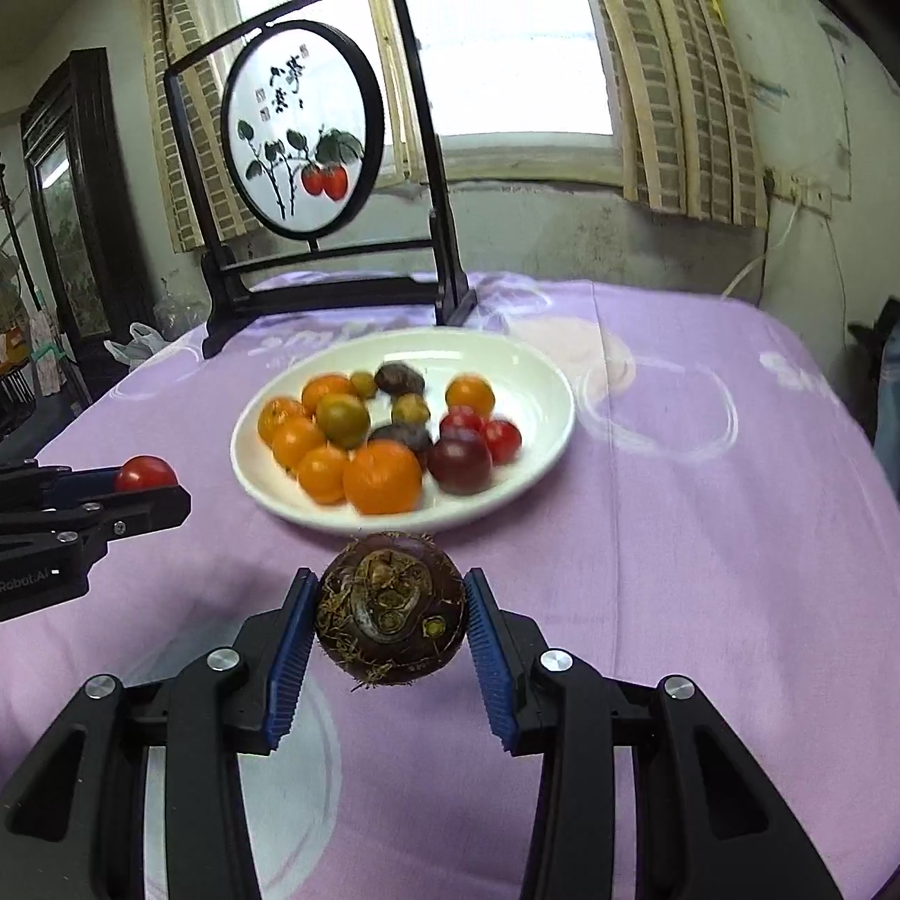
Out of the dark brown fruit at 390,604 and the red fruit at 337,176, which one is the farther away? The red fruit is further.
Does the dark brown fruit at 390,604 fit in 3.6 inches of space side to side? yes
